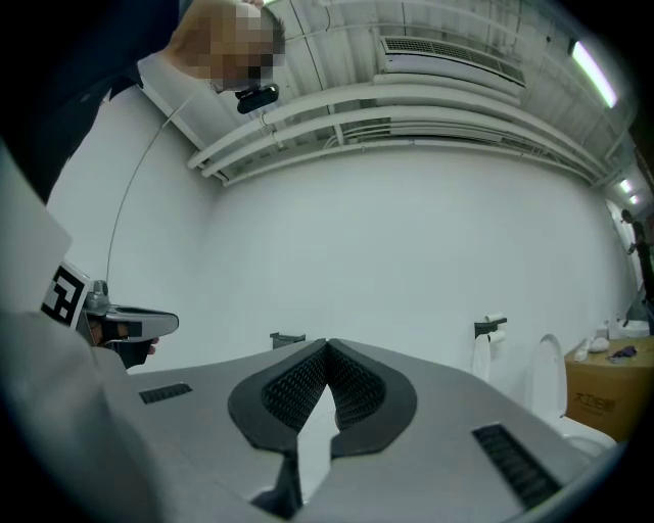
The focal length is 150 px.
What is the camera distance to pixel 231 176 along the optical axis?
1467 mm

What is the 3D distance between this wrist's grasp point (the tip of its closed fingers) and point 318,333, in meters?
0.798

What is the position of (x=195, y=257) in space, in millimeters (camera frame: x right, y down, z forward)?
(-1341, -66, 1261)

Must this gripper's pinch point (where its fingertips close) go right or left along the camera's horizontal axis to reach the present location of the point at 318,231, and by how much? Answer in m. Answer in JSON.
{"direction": "left", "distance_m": 0.067}

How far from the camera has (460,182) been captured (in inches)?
34.74

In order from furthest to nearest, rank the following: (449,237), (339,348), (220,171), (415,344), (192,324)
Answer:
(220,171) > (192,324) > (449,237) > (415,344) > (339,348)

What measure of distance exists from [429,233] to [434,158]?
29.81 inches

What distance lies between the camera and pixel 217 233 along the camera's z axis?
1317 millimetres

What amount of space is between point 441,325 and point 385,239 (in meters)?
0.583

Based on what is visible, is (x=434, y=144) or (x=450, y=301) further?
(x=434, y=144)

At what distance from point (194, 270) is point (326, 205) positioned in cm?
140.6

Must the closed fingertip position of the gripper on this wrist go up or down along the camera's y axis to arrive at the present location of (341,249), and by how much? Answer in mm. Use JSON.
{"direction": "up", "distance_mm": 144}

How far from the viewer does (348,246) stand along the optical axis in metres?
0.942

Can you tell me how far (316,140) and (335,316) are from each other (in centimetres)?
173.6

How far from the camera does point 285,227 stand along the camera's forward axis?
110.8 centimetres

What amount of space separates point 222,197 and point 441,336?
2.332m

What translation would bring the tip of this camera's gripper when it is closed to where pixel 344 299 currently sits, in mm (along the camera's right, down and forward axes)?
(95, 147, 744)

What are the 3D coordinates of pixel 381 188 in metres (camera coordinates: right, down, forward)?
(0.380, -0.551, 1.016)

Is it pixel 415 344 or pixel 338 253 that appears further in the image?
pixel 338 253

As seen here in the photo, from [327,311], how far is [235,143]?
6.312 ft

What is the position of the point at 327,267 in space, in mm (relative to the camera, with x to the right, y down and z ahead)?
(-10, 17, 934)

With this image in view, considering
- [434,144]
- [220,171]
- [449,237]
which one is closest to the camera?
[449,237]

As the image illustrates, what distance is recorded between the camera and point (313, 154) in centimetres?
117.9

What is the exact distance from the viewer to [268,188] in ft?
4.291

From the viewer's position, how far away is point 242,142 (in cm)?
127.2

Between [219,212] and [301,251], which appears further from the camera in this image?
[219,212]

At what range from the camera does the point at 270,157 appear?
1.506 meters
